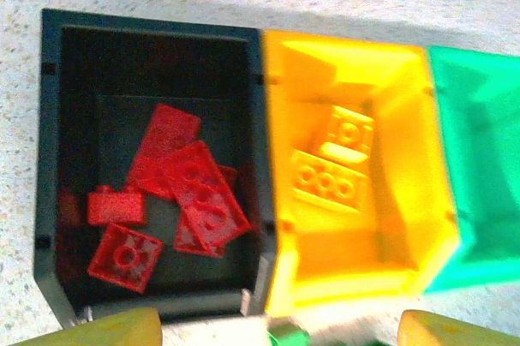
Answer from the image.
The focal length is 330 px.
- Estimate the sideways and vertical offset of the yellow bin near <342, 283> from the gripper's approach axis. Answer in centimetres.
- 4.3 centimetres right; 7.9 centimetres down
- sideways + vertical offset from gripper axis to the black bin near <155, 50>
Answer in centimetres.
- 7.7 centimetres left; 6.5 centimetres up
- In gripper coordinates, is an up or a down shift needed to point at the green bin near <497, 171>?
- Down
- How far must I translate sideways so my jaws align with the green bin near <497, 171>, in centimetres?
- 20.1 centimetres right
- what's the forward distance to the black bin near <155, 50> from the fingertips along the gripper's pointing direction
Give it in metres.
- Approx. 0.155 metres
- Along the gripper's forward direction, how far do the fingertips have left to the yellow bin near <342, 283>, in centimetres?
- Approx. 11.3 centimetres
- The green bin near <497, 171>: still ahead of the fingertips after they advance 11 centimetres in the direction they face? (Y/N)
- Y
